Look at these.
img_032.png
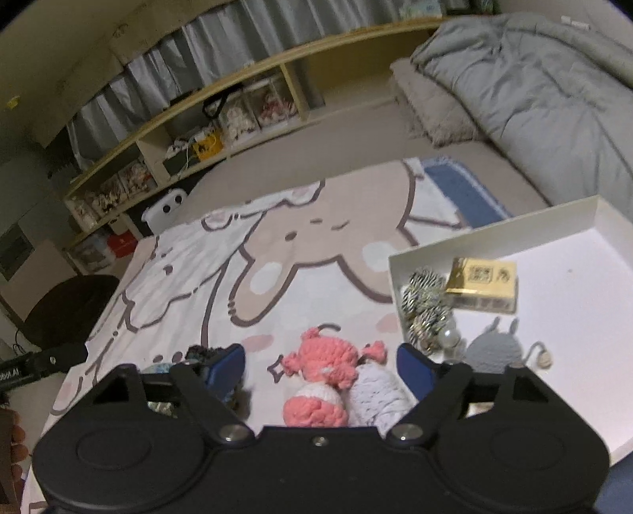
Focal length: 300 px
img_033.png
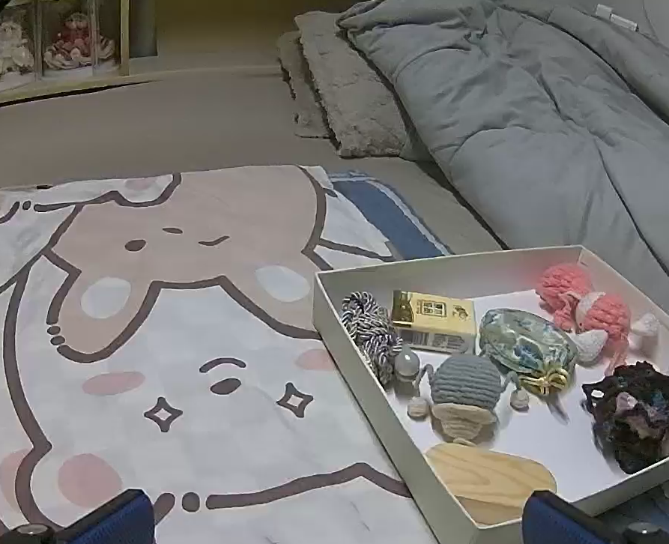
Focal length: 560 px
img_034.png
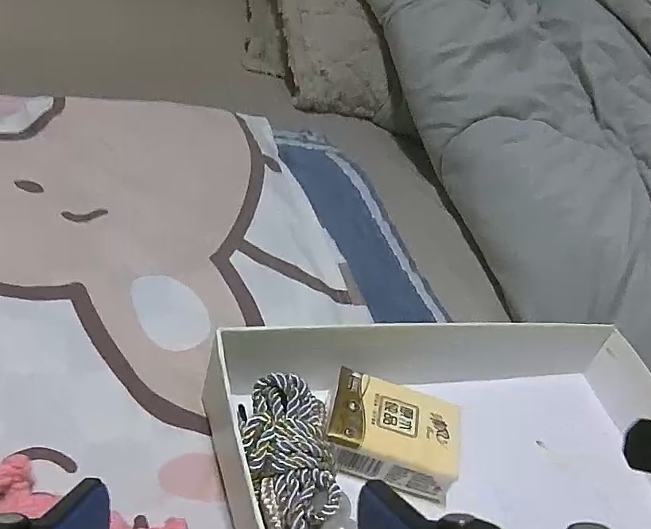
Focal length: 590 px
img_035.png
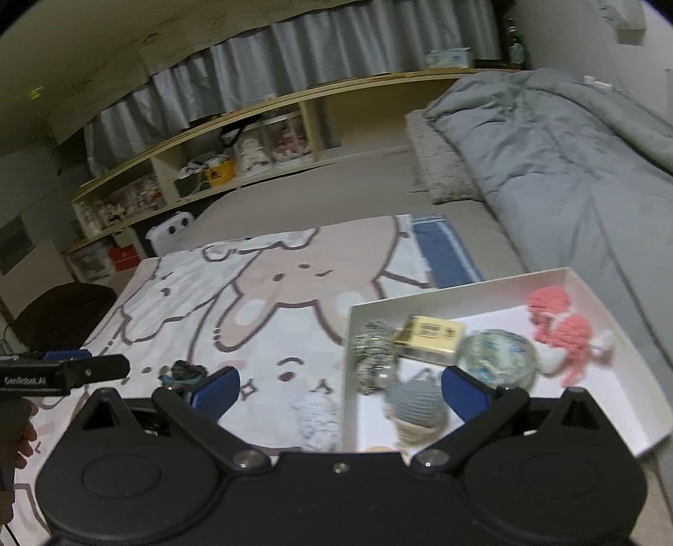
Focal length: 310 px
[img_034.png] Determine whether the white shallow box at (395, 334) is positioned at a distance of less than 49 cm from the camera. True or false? true
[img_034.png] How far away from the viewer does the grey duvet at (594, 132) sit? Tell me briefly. Approximately 58.5 cm.
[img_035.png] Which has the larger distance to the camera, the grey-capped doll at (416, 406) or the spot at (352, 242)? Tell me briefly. Looks like the spot at (352, 242).
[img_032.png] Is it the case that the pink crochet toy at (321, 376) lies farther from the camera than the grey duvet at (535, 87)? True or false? false
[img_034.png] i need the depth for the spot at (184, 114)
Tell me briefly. Roughly 51.6 cm.
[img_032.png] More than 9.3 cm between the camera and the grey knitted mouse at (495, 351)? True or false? true
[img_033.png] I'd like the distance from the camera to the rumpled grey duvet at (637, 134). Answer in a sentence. It's about 68.1 cm away.
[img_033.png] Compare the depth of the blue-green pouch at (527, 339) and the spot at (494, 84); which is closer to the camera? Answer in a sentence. That would be the blue-green pouch at (527, 339).
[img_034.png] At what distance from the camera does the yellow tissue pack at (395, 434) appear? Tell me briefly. About 29.4 cm from the camera.
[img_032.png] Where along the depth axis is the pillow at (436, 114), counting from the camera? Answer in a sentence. The camera is 63.1 cm from the pillow at (436, 114).
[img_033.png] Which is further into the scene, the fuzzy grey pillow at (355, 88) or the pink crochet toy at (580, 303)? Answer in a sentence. I'd go with the fuzzy grey pillow.
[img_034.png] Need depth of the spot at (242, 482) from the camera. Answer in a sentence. It's 23.1 cm away.
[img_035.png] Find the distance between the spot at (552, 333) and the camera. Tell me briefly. 28.9 cm or so.
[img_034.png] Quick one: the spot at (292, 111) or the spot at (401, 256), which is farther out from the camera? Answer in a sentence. The spot at (292, 111) is more distant.
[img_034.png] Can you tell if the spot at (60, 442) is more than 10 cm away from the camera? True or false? true
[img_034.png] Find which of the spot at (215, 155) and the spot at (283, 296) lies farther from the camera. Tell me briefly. the spot at (215, 155)
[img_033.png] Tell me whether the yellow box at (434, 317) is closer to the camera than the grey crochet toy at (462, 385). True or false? false
